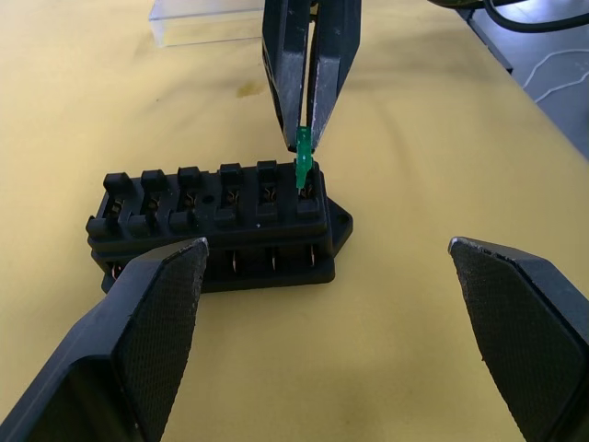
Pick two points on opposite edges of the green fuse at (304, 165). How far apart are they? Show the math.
Actual span ≈ 2.4 cm
Edge pixels: (304, 126), (304, 187)
Span in pixels = 187 − 126 = 61 px
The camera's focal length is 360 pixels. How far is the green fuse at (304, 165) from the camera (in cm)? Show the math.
Distance = focal length × actual span ÷ span in pixels = 360 × 2.4 ÷ 61 = 14.2 cm
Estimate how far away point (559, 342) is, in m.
0.061
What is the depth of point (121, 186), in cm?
15.3
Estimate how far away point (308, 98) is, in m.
0.132
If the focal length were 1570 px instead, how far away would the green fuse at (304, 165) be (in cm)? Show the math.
Distance = focal length × actual span ÷ span in pixels = 1570 × 2.4 ÷ 61 = 61.8 cm
